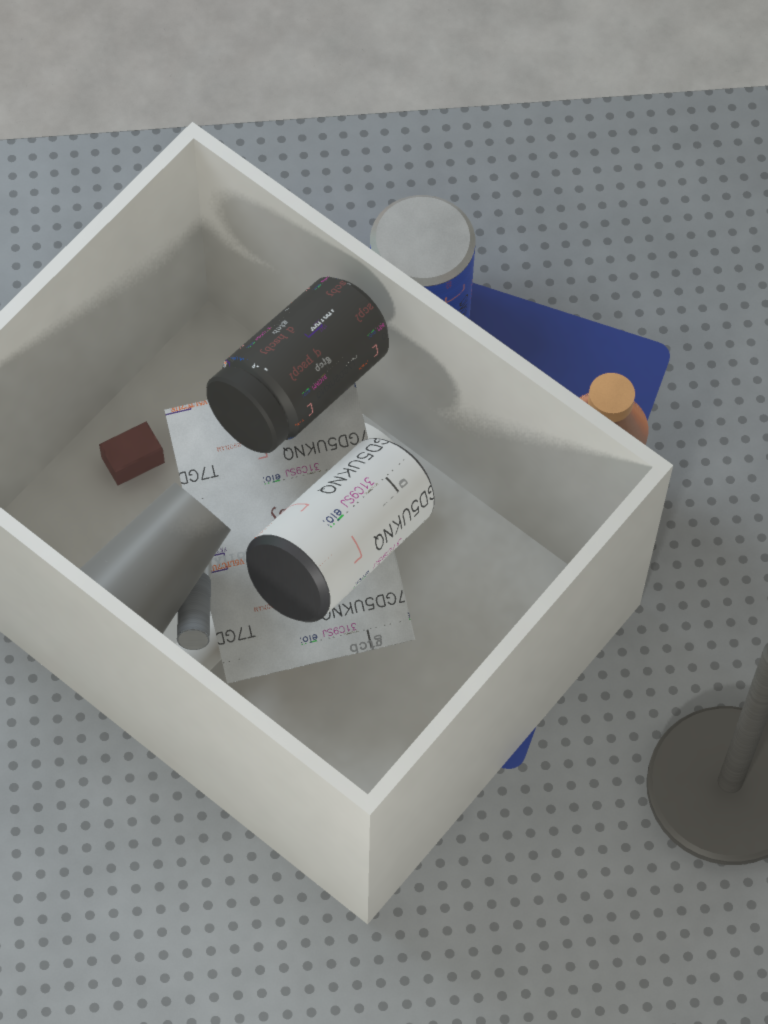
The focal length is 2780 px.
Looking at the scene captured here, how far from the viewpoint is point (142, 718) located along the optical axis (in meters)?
1.841

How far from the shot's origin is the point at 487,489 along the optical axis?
1951 mm

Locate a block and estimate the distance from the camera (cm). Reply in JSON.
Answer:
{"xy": [132, 453], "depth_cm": 195.9}

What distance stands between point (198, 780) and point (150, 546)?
0.194 meters

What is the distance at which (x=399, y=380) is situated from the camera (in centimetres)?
191.3

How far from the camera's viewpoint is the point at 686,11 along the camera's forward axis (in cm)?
322.4

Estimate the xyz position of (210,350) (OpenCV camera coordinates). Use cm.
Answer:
(-12.6, -11.8, 202.3)

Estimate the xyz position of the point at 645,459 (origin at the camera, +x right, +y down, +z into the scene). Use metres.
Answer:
(0.164, -0.033, 1.747)

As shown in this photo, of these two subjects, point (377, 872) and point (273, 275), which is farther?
point (273, 275)

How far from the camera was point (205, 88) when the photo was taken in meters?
3.170

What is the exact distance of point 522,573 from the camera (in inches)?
76.76

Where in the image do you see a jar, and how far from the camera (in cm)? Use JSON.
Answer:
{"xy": [298, 364], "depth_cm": 176.5}

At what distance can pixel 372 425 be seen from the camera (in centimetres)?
199.8

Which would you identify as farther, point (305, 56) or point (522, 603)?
point (305, 56)

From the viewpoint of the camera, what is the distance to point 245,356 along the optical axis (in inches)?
69.56

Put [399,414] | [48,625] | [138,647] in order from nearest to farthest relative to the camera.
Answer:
[138,647] → [48,625] → [399,414]

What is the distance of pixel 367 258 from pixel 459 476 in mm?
222

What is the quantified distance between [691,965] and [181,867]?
34.5 centimetres

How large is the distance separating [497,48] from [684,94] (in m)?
1.097
